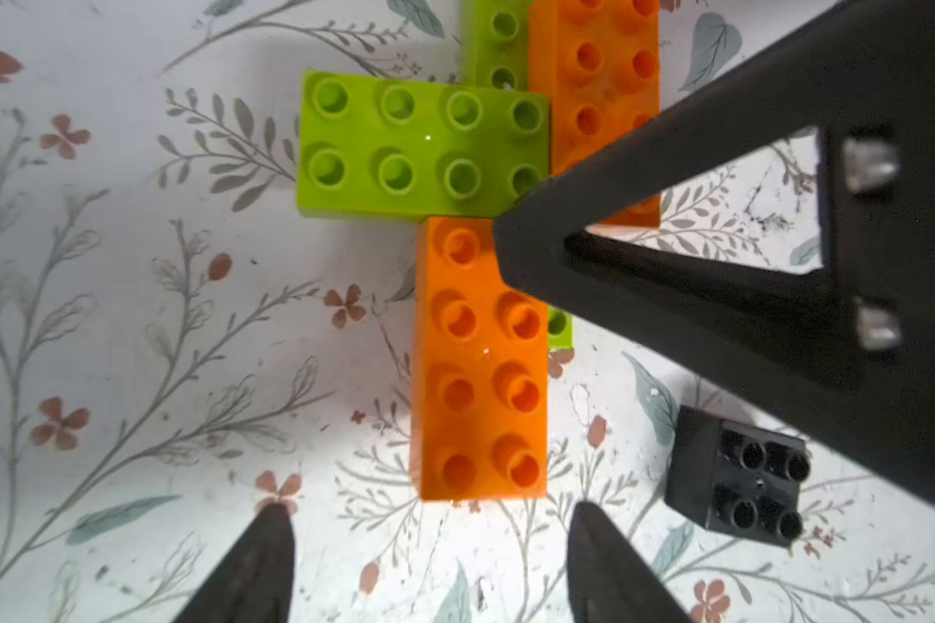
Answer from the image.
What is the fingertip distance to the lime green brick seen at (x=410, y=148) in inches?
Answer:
about 3.1 inches
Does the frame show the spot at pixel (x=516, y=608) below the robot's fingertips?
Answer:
yes
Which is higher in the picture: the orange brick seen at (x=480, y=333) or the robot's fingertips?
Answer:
the orange brick seen at (x=480, y=333)
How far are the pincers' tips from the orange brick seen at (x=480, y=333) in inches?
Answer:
about 1.6 inches
